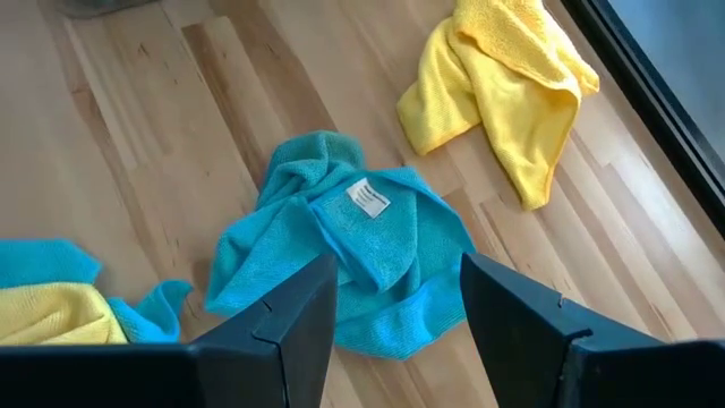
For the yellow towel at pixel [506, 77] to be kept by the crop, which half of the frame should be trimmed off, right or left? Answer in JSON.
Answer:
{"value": "left"}
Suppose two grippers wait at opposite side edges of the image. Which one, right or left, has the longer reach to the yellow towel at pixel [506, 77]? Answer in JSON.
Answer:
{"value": "left"}
